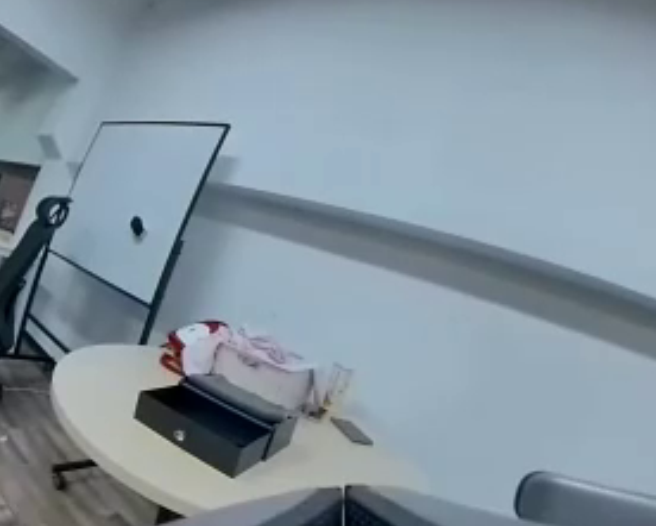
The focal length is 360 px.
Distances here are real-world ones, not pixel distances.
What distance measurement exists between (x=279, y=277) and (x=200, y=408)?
90.2 cm

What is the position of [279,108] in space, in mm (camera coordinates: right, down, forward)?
(-237, -756, 1696)

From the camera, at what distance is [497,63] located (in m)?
1.298

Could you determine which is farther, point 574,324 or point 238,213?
point 238,213

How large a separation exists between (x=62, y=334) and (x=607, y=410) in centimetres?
298.5

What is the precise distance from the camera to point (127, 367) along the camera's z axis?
843 millimetres

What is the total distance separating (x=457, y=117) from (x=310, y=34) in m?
1.016

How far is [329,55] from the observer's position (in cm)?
167.7

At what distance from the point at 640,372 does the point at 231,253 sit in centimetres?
171.3

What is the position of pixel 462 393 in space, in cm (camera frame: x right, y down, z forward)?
(45.2, 43.4, 110.4)

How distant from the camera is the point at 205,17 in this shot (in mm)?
2305

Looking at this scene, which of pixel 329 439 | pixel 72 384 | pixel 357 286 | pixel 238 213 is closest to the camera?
pixel 72 384

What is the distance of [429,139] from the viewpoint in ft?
4.322

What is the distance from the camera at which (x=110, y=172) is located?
1885 mm

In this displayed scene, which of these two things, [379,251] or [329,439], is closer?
[329,439]

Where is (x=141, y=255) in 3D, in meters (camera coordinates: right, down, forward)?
(-0.858, -0.045, 1.558)

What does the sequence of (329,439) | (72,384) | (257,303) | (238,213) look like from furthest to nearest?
(238,213) → (257,303) → (329,439) → (72,384)

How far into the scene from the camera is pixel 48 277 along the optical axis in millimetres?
2389

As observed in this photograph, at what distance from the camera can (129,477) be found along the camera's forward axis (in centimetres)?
41.8

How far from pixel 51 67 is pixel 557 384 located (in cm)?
392.7

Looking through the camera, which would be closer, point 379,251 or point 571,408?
point 571,408

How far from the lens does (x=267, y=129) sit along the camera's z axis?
1.678 meters

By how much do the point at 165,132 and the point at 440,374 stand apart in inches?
69.00
